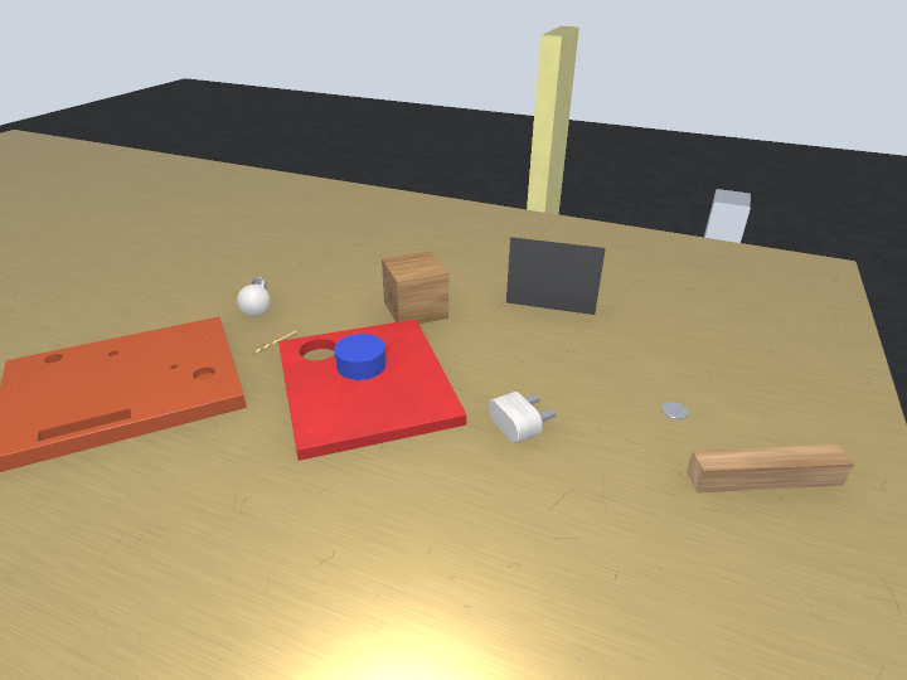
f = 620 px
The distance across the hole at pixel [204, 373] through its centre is 0.7 inches.
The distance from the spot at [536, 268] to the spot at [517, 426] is 8.8 inches.
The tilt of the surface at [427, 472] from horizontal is 0 degrees.
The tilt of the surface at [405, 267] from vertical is 90 degrees.
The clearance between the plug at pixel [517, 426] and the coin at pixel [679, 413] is 3.8 inches.
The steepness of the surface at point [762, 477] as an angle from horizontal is 90 degrees.
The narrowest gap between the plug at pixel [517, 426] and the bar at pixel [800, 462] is 4.2 inches.
